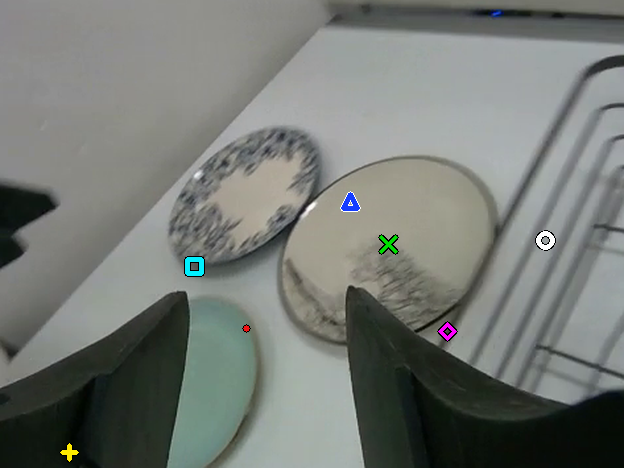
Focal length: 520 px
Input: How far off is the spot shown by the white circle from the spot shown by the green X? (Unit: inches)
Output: 5.4
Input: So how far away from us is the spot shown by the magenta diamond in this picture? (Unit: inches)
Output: 16.6
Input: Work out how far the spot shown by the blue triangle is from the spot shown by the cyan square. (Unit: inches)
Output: 8.1
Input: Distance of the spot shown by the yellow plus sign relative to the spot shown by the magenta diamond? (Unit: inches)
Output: 15.2
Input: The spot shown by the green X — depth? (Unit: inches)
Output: 19.8
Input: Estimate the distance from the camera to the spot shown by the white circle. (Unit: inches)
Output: 17.0
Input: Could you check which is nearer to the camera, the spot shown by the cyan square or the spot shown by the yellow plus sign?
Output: spot shown by the yellow plus sign
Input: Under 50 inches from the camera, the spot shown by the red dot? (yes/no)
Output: yes
